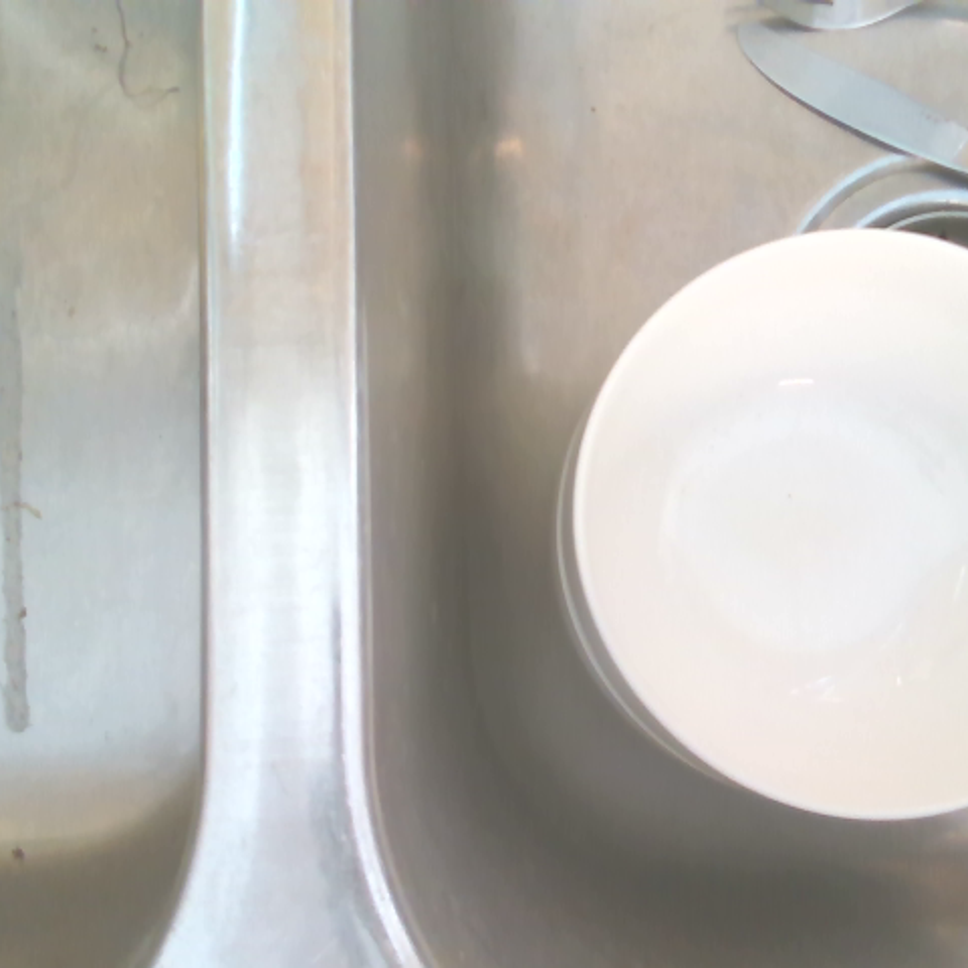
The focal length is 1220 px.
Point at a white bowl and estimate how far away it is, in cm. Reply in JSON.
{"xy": [858, 519], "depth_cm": 35.0}
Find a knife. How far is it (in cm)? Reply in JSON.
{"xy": [942, 140], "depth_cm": 41.7}
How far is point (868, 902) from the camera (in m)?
0.38
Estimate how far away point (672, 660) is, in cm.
32.3
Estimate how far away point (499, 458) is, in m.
0.41
